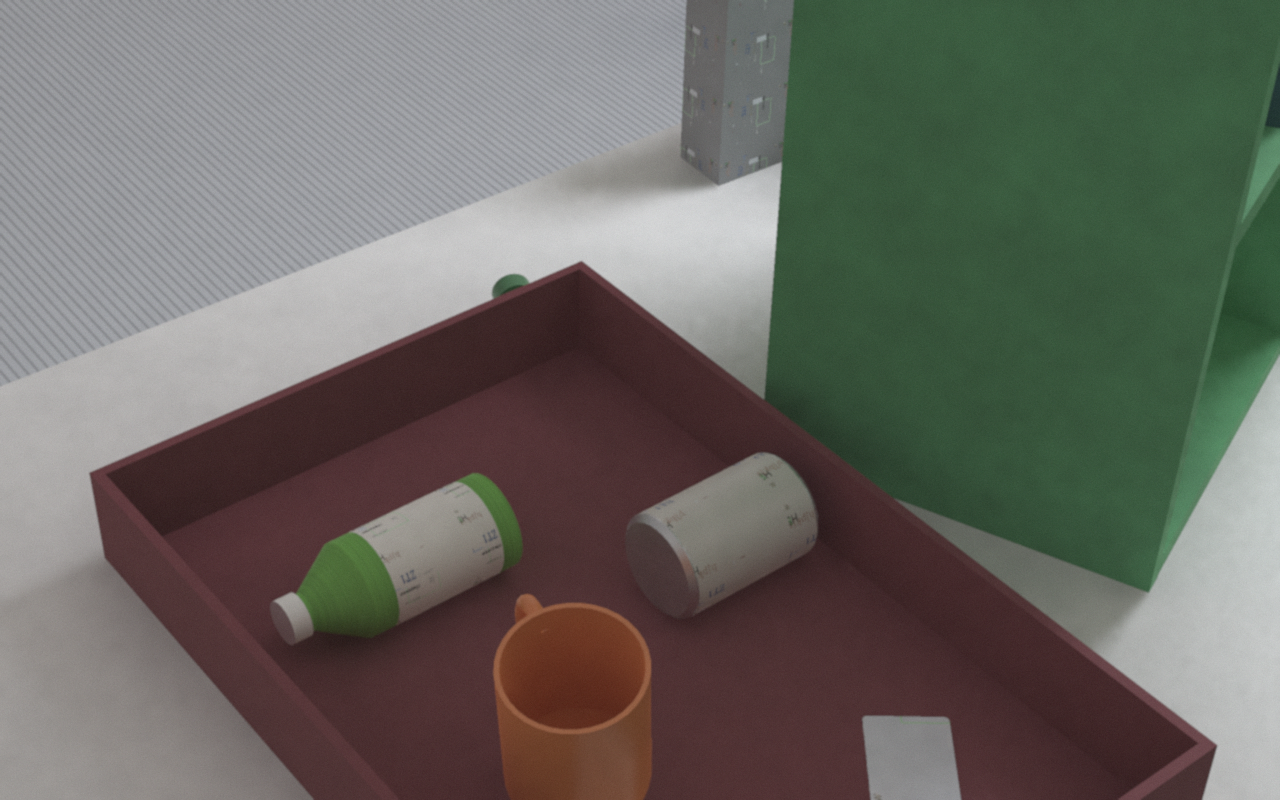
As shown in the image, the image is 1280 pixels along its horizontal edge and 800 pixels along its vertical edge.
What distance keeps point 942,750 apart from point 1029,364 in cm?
25.4

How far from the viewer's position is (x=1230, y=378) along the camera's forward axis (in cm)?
158.5

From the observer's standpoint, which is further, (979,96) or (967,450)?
(967,450)

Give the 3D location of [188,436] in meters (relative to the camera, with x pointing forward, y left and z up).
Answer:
(1.418, 0.299, -0.024)

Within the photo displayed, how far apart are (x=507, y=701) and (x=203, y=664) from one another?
0.276 meters

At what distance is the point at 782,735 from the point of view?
4.327 feet

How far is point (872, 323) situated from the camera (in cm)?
142.2

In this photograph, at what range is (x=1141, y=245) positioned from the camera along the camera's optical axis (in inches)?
50.58

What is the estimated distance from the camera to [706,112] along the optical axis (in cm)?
178.0

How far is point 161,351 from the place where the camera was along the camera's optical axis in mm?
1612

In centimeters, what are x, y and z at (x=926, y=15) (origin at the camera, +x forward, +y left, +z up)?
(127.3, -17.0, 22.8)

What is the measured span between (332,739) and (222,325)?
1.687 ft

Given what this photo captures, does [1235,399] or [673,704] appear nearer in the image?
[673,704]

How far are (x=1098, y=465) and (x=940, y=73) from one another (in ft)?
0.935

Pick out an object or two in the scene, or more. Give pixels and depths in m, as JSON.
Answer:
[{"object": "mug", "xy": [573, 690], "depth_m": 1.265}, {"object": "bottle", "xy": [404, 563], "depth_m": 1.348}]

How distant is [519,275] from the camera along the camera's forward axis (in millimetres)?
1647

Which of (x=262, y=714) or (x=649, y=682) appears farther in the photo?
(x=262, y=714)

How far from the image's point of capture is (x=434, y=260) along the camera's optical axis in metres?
1.712
